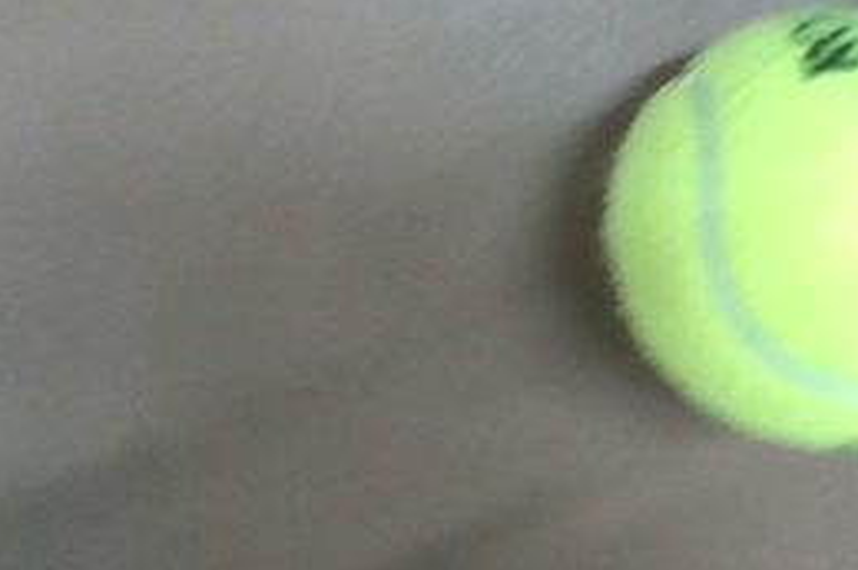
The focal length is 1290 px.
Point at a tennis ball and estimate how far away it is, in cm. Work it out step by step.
Location: (836, 236)
Edges: (841, 8), (841, 445)
Apparent size = 445 - 8 = 437 px
True size ~ 6.4 cm
Depth = focal length * true size / apparent size = 1290 * 6.4 / 437 = 18.9 cm
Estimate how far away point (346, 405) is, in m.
0.230
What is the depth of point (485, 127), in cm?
22.7
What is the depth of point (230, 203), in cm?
22.8
